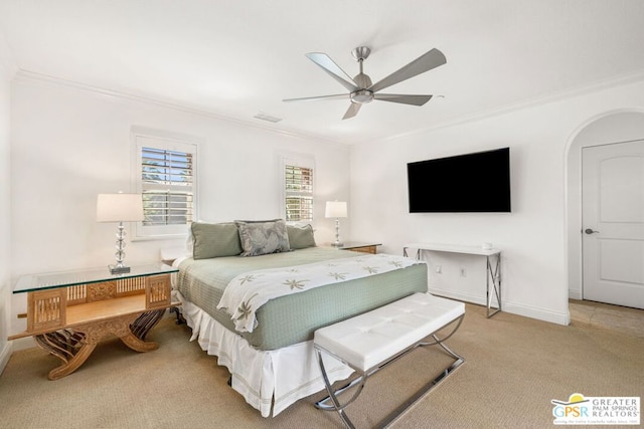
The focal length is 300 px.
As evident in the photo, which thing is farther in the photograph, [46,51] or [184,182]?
[184,182]

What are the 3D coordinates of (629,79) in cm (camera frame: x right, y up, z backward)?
(281, 123, -272)

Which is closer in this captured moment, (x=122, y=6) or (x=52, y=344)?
(x=122, y=6)

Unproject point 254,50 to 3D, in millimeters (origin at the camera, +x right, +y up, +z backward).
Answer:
(-524, 1266, -2303)

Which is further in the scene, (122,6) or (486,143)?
(486,143)

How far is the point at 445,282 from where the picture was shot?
4180mm

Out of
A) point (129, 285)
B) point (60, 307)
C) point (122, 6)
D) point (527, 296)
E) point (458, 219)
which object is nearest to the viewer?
point (122, 6)

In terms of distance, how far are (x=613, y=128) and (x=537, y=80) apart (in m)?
1.86

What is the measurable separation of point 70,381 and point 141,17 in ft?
8.31

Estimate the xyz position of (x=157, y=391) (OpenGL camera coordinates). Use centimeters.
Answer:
(-110, -118, -200)

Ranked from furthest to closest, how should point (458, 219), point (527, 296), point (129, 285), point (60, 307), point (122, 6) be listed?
1. point (458, 219)
2. point (527, 296)
3. point (129, 285)
4. point (60, 307)
5. point (122, 6)

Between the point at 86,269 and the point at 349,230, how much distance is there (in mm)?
3782

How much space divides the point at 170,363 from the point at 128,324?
18.5 inches

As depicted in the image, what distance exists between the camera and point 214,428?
165cm

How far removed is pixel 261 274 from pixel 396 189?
3.18 m

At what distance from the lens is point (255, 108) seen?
3.51 metres

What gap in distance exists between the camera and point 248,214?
160 inches

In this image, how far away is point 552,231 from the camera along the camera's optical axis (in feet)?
10.6

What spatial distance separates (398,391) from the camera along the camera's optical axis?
1.99 meters

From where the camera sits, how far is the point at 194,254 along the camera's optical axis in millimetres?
3053

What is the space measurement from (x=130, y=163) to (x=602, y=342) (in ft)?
16.1

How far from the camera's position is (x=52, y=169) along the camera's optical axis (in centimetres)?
277

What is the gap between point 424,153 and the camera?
4355 mm
